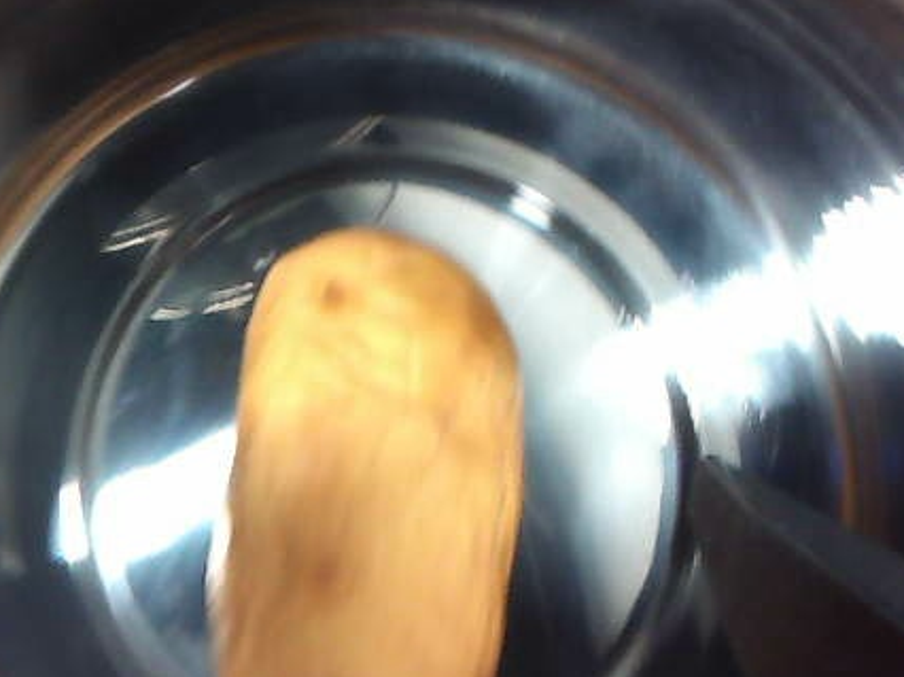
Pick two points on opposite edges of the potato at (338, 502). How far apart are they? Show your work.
Actual size: about 4.8 cm
Edges: (227, 486), (519, 529)
Apparent size = sqrt((519 - 227)^2 + (529 - 486)^2) = 295 px
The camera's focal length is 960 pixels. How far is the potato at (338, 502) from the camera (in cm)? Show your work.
Depth = focal length * actual size / apparent size = 960 * 4.8 / 295 = 15.6 cm
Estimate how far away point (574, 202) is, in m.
0.20
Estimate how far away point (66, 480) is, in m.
0.20
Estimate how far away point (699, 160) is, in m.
0.17
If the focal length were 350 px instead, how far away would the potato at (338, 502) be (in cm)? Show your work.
Depth = focal length * actual size / apparent size = 350 * 4.8 / 295 = 5.7 cm
